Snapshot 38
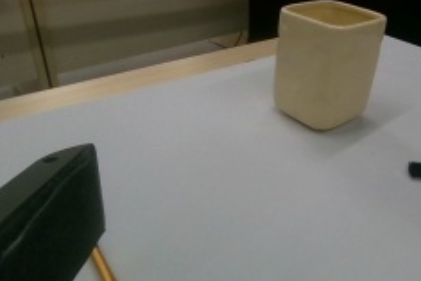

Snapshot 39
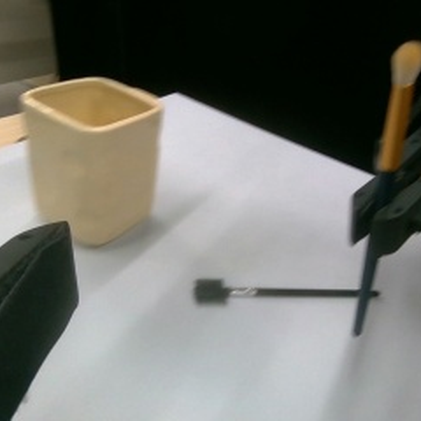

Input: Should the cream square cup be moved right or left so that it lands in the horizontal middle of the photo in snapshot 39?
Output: right
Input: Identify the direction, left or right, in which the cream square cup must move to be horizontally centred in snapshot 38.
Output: left
